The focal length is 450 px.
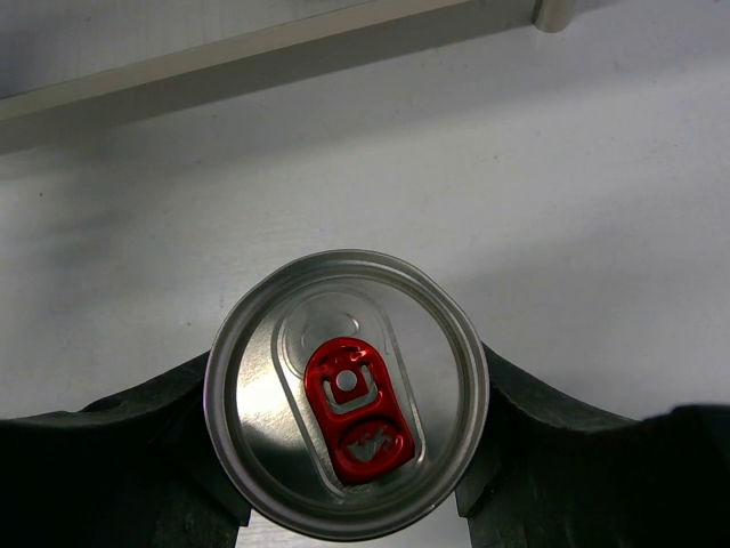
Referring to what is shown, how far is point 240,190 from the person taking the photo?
0.296 metres

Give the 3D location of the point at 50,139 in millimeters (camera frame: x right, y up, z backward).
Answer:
(-243, 99, -333)

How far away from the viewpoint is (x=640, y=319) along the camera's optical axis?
0.777 ft

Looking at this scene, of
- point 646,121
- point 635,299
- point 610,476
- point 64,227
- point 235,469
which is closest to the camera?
point 610,476

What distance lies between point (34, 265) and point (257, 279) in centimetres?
16.5

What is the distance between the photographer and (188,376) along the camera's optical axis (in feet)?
0.306

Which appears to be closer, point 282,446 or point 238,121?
point 282,446

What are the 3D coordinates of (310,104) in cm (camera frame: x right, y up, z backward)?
(-4.3, 11.4, -30.5)

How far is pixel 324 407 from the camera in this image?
0.263 feet

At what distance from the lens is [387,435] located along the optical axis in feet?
0.262

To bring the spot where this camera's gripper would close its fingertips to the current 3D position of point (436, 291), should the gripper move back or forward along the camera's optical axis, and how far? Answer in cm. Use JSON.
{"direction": "back", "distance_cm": 5.9}

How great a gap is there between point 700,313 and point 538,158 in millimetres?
121

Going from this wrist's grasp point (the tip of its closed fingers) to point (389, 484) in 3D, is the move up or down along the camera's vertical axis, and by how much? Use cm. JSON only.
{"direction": "down", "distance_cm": 1.9}

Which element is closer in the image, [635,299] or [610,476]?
[610,476]

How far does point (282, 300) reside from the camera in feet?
0.295

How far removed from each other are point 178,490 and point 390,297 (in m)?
0.050

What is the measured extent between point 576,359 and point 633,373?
2.9cm

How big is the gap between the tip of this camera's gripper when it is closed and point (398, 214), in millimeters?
138

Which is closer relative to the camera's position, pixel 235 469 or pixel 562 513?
pixel 562 513

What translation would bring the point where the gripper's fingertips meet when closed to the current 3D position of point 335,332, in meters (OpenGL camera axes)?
(-0.002, 0.007, 0.062)

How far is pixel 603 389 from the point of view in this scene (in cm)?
23.1

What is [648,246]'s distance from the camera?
0.246 m

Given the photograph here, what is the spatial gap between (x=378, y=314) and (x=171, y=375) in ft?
0.151

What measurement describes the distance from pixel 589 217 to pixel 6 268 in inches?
15.13

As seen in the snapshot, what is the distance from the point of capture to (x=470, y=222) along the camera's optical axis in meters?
0.266

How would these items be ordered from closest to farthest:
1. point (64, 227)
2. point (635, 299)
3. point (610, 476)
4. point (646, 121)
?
point (610, 476)
point (635, 299)
point (646, 121)
point (64, 227)

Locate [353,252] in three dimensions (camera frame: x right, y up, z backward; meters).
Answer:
(-0.004, 0.004, -0.093)
